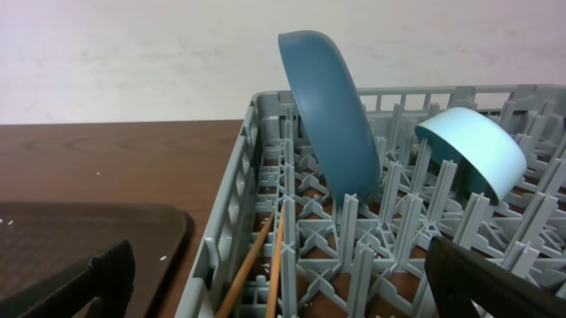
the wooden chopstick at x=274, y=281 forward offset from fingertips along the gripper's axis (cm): 11
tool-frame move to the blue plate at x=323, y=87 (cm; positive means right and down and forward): (+3, -3, +16)
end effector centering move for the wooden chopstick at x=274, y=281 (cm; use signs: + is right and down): (-1, +13)
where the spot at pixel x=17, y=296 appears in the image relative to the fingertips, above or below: below
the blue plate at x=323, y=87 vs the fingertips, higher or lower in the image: higher
